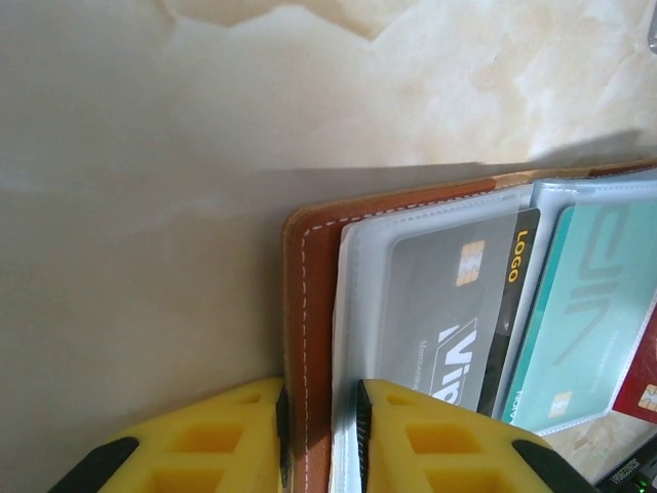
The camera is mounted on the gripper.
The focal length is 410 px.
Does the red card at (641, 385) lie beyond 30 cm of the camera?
no
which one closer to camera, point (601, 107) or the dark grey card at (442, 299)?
The dark grey card at (442, 299) is nearer.
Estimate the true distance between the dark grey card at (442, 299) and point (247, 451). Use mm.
They're about 57 mm apart.
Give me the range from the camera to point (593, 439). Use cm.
Estimated at 25.7 cm.
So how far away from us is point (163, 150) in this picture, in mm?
61 mm, roughly.
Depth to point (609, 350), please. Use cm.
That's 14.5 cm.
